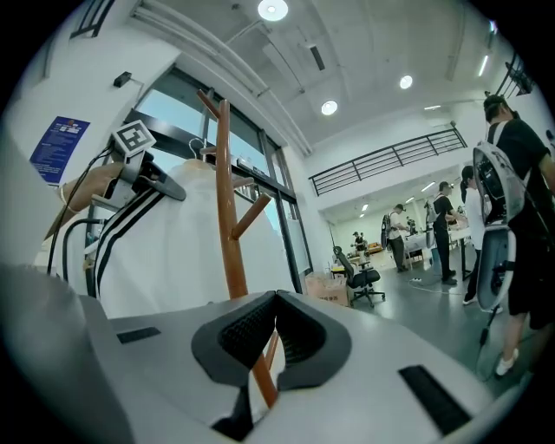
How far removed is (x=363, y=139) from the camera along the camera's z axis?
3760 millimetres

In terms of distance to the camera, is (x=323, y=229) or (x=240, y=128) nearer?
(x=240, y=128)

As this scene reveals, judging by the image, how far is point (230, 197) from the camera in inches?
9.40

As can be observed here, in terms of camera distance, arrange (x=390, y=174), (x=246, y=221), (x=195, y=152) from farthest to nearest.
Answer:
(x=390, y=174)
(x=195, y=152)
(x=246, y=221)

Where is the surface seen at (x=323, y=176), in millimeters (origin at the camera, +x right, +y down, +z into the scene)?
(1604, -1740, 4457)

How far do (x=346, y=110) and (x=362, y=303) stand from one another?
5.585 m

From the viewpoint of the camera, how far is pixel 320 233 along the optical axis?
11.984ft

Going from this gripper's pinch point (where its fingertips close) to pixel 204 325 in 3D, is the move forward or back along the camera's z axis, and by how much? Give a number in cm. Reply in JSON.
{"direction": "back", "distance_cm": 5.4}

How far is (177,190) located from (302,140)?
4.968 m

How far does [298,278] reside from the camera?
2.430 meters

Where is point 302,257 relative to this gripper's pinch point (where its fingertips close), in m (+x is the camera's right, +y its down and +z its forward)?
(0.563, 0.712, 2.911)

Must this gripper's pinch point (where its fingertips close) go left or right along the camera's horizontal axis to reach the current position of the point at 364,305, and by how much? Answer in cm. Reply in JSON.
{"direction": "right", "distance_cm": 153.9}

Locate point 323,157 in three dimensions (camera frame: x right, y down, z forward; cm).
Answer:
(168.9, -250.9, 445.1)

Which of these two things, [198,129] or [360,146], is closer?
[198,129]

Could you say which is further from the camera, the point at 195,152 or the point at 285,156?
the point at 285,156

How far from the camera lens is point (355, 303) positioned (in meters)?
2.057

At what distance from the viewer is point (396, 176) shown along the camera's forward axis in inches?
128.33

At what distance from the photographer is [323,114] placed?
3506 millimetres

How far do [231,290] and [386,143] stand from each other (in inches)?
226.36

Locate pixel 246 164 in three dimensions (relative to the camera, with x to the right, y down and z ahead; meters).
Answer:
(-0.505, -0.958, 1.949)

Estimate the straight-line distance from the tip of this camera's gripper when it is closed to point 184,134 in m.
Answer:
1.786

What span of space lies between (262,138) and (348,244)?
5.107 m

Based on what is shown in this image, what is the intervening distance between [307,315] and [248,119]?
12.960 ft

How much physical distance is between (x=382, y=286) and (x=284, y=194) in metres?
3.082

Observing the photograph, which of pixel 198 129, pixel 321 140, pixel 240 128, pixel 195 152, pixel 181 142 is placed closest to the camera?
pixel 181 142

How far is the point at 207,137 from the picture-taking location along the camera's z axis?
4.762 feet

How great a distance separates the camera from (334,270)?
119.32 inches
